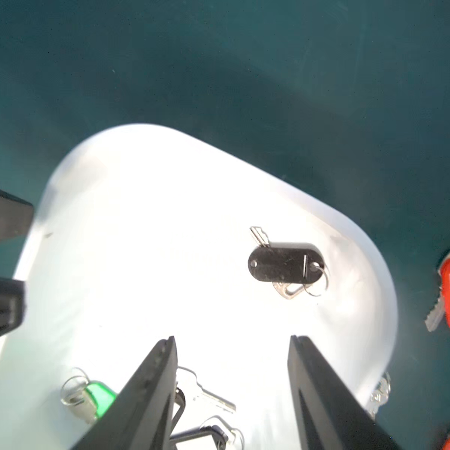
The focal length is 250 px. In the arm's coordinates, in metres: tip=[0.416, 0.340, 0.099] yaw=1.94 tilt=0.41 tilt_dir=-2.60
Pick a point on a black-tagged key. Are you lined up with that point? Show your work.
Black-tagged key: at (284, 263)
Spot straight below the gripper: (242, 292)
Gap right in the image ≈ 0.027 m
Gap up in the image ≈ 0.022 m
Image right, in the arm's axes = (cos(yaw), sin(yaw)) = (cos(1.94), sin(1.94)) = (-0.361, 0.933)
Image up, in the arm's axes = (-sin(yaw), cos(yaw)) = (-0.933, -0.361)
Move = gap right * image right + gap up * image up = 0.027 * (-0.361, 0.933) + 0.022 * (-0.933, -0.361) = (-0.030, 0.017) m
Target = tip + move = (0.416, 0.340) + (-0.030, 0.017) = (0.386, 0.357) m
Distance to move = sqrt((-0.030)^2 + 0.017^2) = 0.034 m
Lined up (within 0.02 m)? 0.034 >= 0.02, so no
